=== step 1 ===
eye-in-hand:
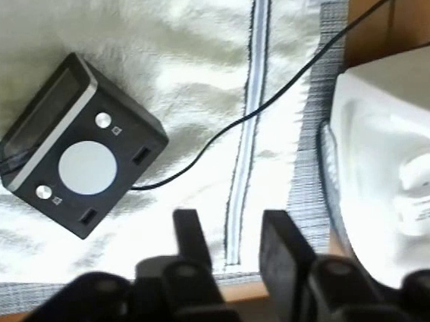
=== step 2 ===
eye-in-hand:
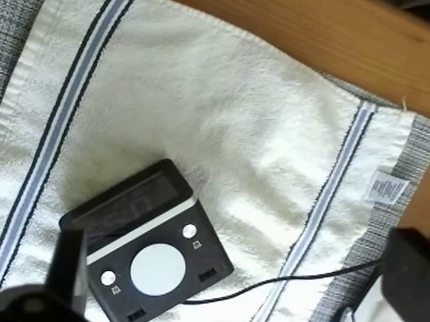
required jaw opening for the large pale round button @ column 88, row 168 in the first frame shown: 4.1 cm
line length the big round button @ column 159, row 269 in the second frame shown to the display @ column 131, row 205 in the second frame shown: 5.1 cm
